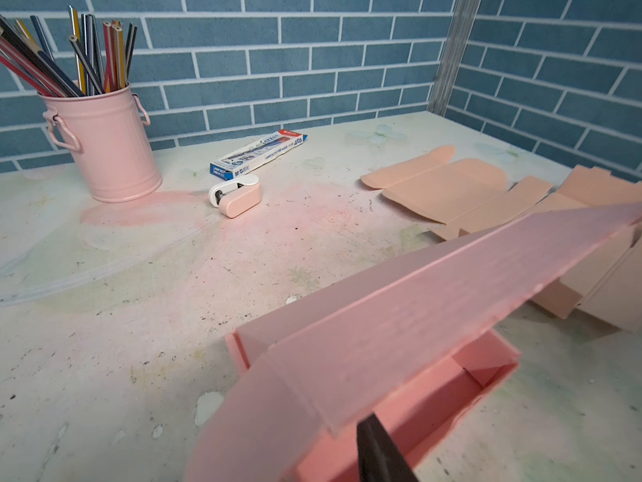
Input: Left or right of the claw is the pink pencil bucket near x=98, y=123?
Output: left
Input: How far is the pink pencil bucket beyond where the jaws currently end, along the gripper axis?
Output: 28.4 cm
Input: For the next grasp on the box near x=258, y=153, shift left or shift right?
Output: left
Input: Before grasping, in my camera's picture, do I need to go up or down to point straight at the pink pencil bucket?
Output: up
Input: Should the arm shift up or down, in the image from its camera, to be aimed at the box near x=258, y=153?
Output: up
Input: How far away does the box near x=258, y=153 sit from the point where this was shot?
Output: 44.7 cm
